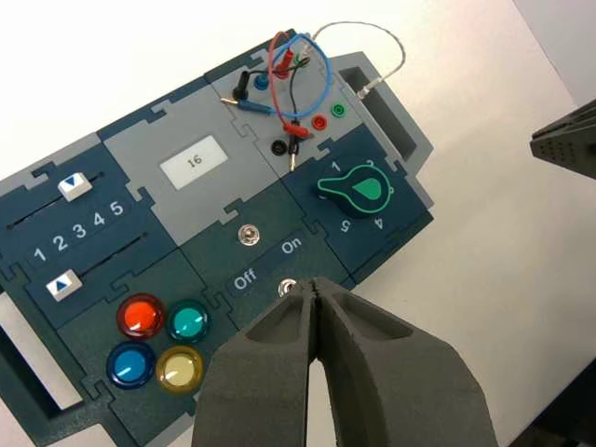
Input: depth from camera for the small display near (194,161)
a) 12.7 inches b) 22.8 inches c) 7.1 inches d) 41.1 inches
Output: a
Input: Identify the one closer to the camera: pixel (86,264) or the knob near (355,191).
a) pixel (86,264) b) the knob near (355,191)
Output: a
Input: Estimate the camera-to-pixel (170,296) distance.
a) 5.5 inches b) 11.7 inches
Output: b
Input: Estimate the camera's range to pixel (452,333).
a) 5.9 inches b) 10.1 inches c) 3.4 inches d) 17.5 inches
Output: d
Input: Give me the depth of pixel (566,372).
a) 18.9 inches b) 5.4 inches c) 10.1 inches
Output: a
